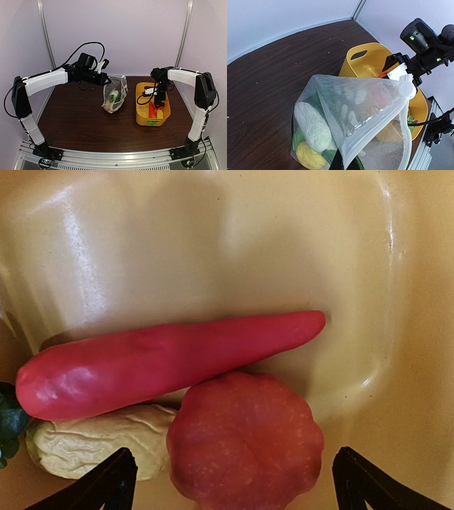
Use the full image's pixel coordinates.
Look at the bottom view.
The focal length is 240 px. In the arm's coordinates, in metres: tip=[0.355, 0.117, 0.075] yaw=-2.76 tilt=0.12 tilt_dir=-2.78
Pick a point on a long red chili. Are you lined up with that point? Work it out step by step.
Long red chili: at (171, 358)
Spot straight below the gripper: (234, 467)
Offset right in the picture ≈ -0.022 m
Offset up in the picture ≈ 0.038 m
Picture right, in the arm's axes = (cos(yaw), sin(yaw)) = (cos(-2.76), sin(-2.76)) = (-0.928, -0.372)
Picture up, in the arm's axes = (-sin(yaw), cos(yaw)) = (0.372, -0.928)
Move = offset right * picture right + offset up * picture up = -0.022 * (-0.928, -0.372) + 0.038 * (0.372, -0.928) = (0.035, -0.027) m
New position = tip + move = (0.355, 0.117) + (0.035, -0.027) = (0.390, 0.090) m
Length of the move = sqrt(0.035^2 + (-0.027)^2) = 0.044 m
Lined up (within 0.02 m)? 0.044 >= 0.02, so no
